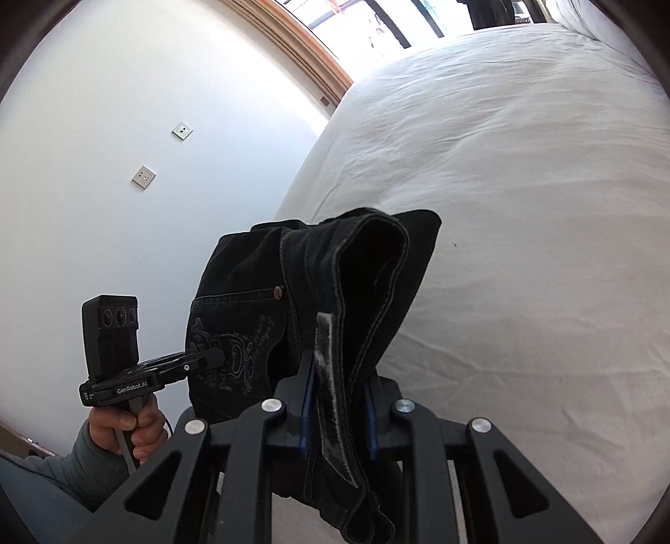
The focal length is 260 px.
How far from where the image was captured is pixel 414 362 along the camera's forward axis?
21.1 cm

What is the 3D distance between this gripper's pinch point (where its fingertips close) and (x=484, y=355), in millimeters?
128

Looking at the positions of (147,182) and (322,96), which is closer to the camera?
(147,182)

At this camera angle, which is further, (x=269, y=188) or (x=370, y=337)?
(x=269, y=188)

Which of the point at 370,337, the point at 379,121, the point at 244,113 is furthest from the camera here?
the point at 244,113

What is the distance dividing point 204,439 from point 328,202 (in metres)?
0.396

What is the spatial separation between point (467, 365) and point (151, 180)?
3.893 feet

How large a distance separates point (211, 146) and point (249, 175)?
0.852ft

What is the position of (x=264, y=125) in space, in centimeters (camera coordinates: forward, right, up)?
(120.8, -40.0, 93.0)

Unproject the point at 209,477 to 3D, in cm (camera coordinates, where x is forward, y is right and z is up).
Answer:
(5.7, -3.9, -5.9)

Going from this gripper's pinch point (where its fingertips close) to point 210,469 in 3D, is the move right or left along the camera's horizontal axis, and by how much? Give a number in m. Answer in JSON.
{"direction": "left", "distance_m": 0.041}

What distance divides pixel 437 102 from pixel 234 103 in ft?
3.909

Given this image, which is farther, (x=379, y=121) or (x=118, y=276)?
(x=118, y=276)

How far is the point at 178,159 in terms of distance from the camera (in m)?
0.878

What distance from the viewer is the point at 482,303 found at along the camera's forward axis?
196 millimetres

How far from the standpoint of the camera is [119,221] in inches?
28.35

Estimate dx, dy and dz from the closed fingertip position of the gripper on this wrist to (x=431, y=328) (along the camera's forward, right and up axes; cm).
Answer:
(8.7, 8.4, 0.2)

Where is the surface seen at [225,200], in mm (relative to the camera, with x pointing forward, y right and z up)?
(1075, -508, 416)

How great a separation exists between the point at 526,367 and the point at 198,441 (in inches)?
8.15

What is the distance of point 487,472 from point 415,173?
350 mm

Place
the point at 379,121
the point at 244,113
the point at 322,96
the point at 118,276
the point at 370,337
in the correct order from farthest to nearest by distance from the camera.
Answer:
1. the point at 322,96
2. the point at 244,113
3. the point at 118,276
4. the point at 379,121
5. the point at 370,337

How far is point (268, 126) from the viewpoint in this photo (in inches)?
48.46

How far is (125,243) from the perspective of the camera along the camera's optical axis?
74.9 cm

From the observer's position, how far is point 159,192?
0.837m

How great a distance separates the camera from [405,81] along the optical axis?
0.499 metres

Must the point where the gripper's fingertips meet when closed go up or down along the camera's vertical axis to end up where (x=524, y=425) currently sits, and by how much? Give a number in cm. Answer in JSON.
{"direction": "down", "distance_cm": 6.2}

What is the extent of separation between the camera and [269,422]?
7.3 centimetres
